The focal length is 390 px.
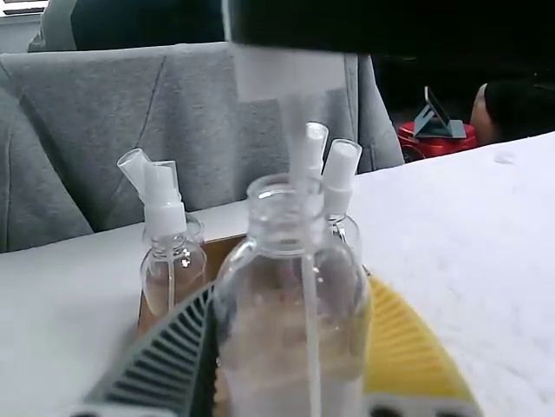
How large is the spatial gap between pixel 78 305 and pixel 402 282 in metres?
0.292

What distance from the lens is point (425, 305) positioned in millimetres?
319

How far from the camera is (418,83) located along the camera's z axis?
1835 millimetres

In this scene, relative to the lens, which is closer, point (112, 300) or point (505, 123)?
point (112, 300)

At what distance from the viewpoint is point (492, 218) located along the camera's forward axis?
427mm

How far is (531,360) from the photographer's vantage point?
263mm

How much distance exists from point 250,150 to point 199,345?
40.6 centimetres

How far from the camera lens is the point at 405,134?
1.631m

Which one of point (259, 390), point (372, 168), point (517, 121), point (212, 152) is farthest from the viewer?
point (517, 121)

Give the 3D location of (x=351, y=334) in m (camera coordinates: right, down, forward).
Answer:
(0.019, 0.032, 0.102)

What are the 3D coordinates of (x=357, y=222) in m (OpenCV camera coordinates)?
(0.090, 0.015, 0.444)

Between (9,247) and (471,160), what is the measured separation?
0.613 m

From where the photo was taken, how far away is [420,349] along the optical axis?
0.094m

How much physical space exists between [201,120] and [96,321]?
0.762 feet

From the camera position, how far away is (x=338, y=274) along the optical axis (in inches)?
4.13

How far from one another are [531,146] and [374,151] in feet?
0.804

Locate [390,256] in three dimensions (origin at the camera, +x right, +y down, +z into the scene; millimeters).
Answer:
(109, 46, 382)

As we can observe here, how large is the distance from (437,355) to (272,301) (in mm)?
42

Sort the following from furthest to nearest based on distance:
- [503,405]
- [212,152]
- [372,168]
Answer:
[372,168], [212,152], [503,405]

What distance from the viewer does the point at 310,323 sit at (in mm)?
103

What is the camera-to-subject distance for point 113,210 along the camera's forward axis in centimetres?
47.7

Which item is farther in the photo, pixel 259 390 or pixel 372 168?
pixel 372 168

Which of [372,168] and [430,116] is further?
[430,116]
